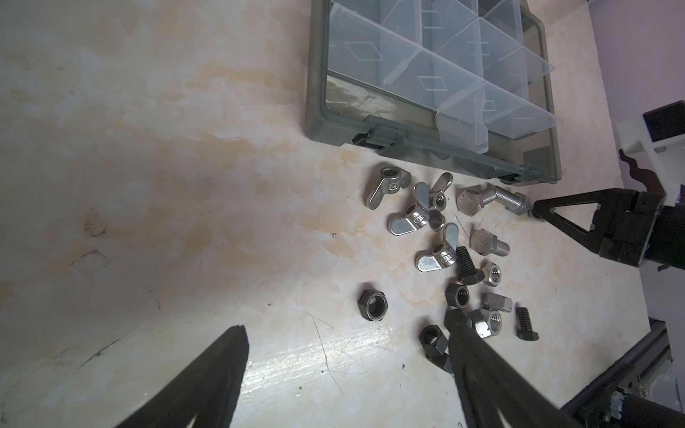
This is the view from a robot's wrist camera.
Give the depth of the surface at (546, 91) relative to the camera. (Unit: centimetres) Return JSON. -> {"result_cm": 29.2}
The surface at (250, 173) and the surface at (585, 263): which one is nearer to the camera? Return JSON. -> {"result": "surface at (250, 173)"}
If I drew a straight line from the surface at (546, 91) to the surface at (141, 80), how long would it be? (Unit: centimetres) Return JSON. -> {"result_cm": 40.4}
